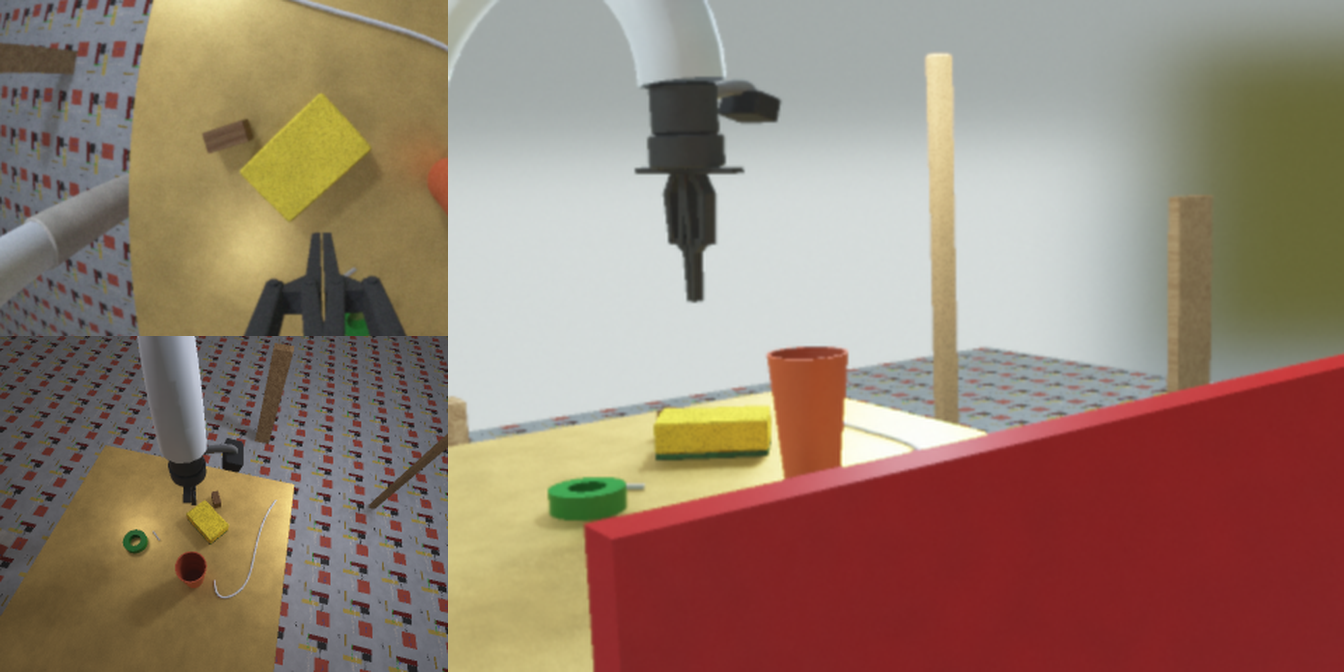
**In three-dimensional space, how far apart are the sponge at (305, 157) and the block at (227, 137)?**
3.1in

**How far does the block at (227, 137) lie from the point of view of this shot?**
11.9in

**How far from the camera would you say the sponge at (305, 157) is?**
10.8in

**What's the straight distance from the point at (179, 135) over to the point at (305, 166)?**
5.8in

